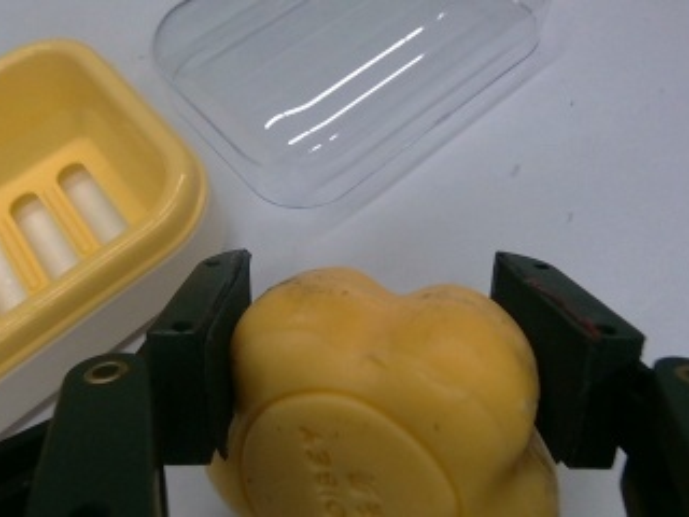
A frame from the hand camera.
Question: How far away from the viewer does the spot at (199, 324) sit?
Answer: The depth is 2.7 inches.

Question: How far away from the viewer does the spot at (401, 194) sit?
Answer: The depth is 5.9 inches.

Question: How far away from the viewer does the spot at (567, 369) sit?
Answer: The depth is 2.8 inches.

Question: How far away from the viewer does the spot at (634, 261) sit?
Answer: The depth is 5.3 inches.

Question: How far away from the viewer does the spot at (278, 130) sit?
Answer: The depth is 6.5 inches.

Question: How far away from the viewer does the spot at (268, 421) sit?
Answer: The depth is 2.8 inches.

